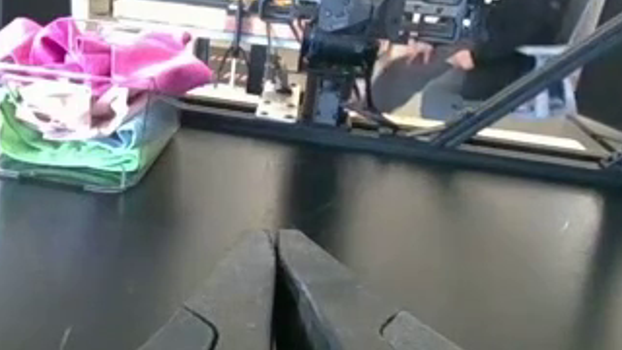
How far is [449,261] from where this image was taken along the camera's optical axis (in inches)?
20.98

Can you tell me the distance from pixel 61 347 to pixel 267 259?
1.012ft

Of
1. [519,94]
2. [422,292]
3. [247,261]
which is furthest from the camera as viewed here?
[519,94]

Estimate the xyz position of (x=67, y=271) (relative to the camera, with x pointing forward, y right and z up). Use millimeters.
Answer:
(425, -171, -68)

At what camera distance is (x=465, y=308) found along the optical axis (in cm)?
46.9

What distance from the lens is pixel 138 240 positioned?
0.48 m

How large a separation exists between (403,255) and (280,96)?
39.1cm

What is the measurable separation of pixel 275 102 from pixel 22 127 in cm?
36.1

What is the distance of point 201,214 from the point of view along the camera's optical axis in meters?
0.54

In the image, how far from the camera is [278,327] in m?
0.09

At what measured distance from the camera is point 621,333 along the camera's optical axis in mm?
473

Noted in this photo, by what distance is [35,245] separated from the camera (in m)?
0.45

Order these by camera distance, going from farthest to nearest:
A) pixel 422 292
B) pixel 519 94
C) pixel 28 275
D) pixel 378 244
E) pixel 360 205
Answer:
pixel 519 94, pixel 360 205, pixel 378 244, pixel 422 292, pixel 28 275

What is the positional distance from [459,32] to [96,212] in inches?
14.69

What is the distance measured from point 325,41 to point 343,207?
0.21 meters

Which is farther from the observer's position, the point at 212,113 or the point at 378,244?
the point at 212,113

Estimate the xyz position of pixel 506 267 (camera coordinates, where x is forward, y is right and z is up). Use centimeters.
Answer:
(53.9, 15.5, -7.4)

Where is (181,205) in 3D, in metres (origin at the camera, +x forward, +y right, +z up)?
(0.548, -0.115, -0.027)

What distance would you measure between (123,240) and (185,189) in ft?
0.37

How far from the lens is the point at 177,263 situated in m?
0.46

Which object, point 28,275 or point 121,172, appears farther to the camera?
point 121,172

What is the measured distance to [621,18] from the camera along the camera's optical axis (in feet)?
2.37

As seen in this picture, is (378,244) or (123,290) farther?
(378,244)
